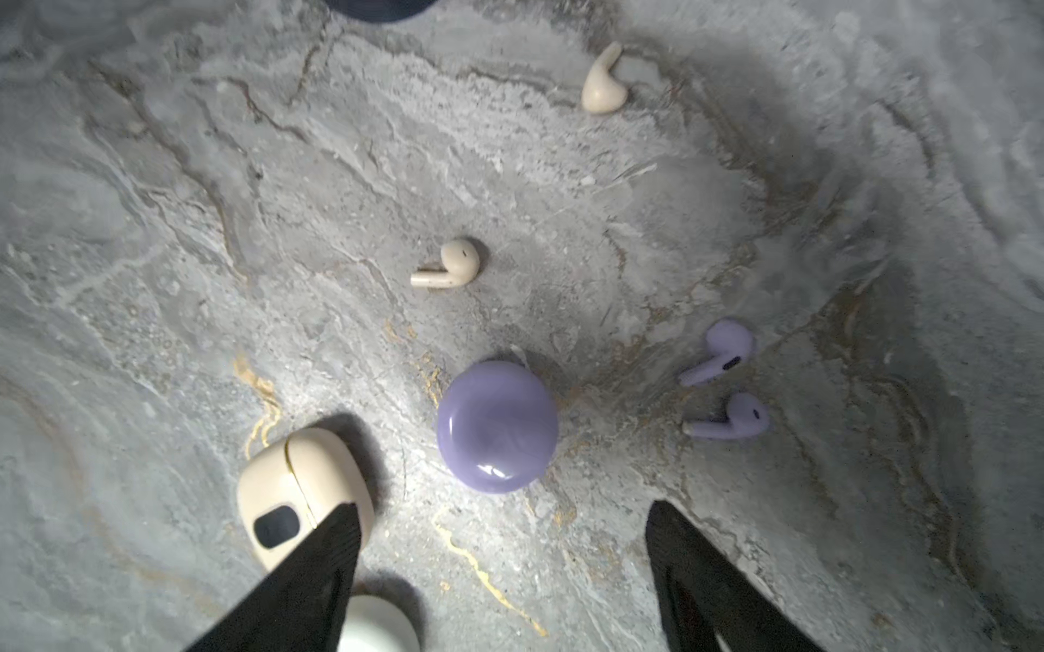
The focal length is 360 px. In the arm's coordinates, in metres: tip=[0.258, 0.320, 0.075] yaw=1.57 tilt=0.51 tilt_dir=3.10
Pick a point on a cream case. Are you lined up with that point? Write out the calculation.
Cream case: at (293, 485)
Spot straight below the gripper: (505, 461)
Error right in the picture ≈ -0.082 m
Error up in the picture ≈ -0.007 m
Picture right, in the arm's axes = (cos(yaw), sin(yaw)) = (cos(1.57), sin(1.57)) = (0.001, 1.000)
Picture up, in the arm's axes = (-sin(yaw), cos(yaw)) = (-1.000, 0.001)
Move = error right * picture right + error up * picture up = -0.082 * (0.001, 1.000) + (-0.007) * (-1.000, 0.001) = (0.007, -0.082) m
Goal = tip + move = (0.258, 0.320) + (0.007, -0.082) = (0.265, 0.238) m
Distance to move = sqrt(0.007^2 + (-0.082)^2) = 0.082 m
Lined up (within 0.02 m)? 0.082 >= 0.02, so no
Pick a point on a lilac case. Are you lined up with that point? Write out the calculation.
Lilac case: at (497, 426)
Spot straight below the gripper: (505, 461)
Error right in the picture ≈ -0.004 m
Error up in the picture ≈ 0.013 m
Picture right, in the arm's axes = (cos(yaw), sin(yaw)) = (cos(1.57), sin(1.57)) = (0.001, 1.000)
Picture up, in the arm's axes = (-sin(yaw), cos(yaw)) = (-1.000, 0.001)
Move = error right * picture right + error up * picture up = -0.004 * (0.001, 1.000) + 0.013 * (-1.000, 0.001) = (-0.013, -0.004) m
Goal = tip + move = (0.258, 0.320) + (-0.013, -0.004) = (0.245, 0.316) m
Distance to move = sqrt((-0.013)^2 + (-0.004)^2) = 0.014 m
Lined up (within 0.02 m)? 0.014 < 0.02, so yes
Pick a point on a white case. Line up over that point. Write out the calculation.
White case: at (378, 624)
Spot straight below the gripper: (505, 461)
Error right in the picture ≈ -0.051 m
Error up in the picture ≈ -0.062 m
Picture right, in the arm's axes = (cos(yaw), sin(yaw)) = (cos(1.57), sin(1.57)) = (0.001, 1.000)
Picture up, in the arm's axes = (-sin(yaw), cos(yaw)) = (-1.000, 0.001)
Move = error right * picture right + error up * picture up = -0.051 * (0.001, 1.000) + (-0.062) * (-1.000, 0.001) = (0.062, -0.051) m
Goal = tip + move = (0.258, 0.320) + (0.062, -0.051) = (0.320, 0.269) m
Distance to move = sqrt(0.062^2 + (-0.051)^2) = 0.080 m
Lined up already (within 0.02 m)? 0.080 >= 0.02, so no
